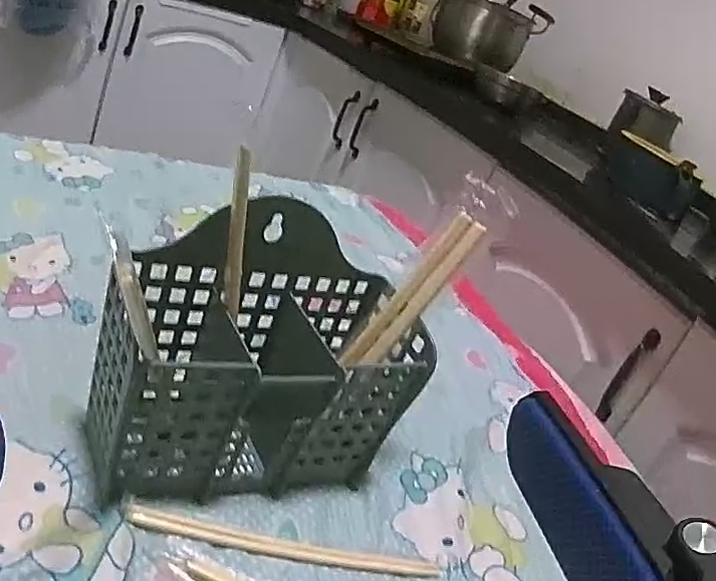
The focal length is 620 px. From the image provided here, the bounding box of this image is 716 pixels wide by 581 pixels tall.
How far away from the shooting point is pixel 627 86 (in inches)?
50.21

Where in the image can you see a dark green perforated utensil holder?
(249, 395)

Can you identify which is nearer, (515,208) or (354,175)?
(515,208)

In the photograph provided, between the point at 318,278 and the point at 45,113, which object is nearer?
the point at 318,278

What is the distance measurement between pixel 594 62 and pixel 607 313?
0.894 m

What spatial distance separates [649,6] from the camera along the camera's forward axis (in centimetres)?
121.1

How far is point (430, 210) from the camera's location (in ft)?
3.278

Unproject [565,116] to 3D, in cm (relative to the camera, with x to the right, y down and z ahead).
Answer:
(51.6, -40.5, 140.5)

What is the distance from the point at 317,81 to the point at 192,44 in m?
0.329

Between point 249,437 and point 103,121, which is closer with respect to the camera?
point 249,437

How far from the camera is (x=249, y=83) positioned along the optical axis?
1.479 m

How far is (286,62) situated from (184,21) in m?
0.274

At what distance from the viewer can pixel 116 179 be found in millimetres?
627

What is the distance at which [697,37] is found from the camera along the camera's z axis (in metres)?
1.113

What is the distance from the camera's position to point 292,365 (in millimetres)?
354

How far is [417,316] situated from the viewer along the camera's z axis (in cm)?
36.3

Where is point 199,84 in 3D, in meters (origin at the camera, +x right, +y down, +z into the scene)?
(-0.381, -0.506, 1.424)

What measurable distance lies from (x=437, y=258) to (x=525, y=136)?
598mm
